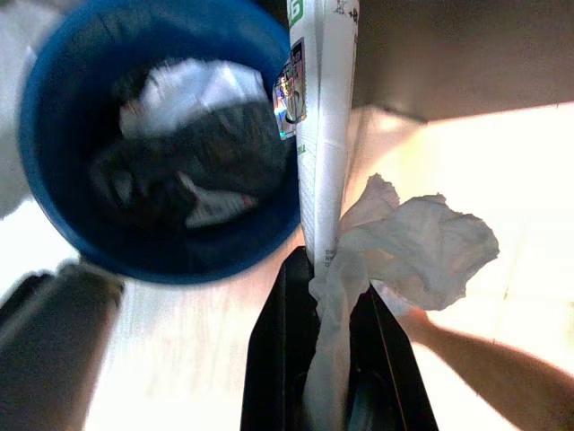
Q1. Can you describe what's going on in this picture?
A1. A black gripper reaches in from the bottom, with a long white tube-like item and a crumpled pale tissue or cloth at its tips. At the upper left is a round blue bin holding dark and whitish crumpled material. The floor is pale and brightly lit, with a dark surface along the top right.

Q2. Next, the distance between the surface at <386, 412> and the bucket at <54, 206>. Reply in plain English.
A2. I get 314 millimeters.

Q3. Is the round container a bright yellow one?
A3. No, it's blue.

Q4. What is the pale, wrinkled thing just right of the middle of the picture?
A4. A crumpled piece of tissue or cloth.

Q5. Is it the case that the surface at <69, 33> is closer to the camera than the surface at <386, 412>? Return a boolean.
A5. false

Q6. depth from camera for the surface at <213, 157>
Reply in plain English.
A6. I'd say 401 millimeters.

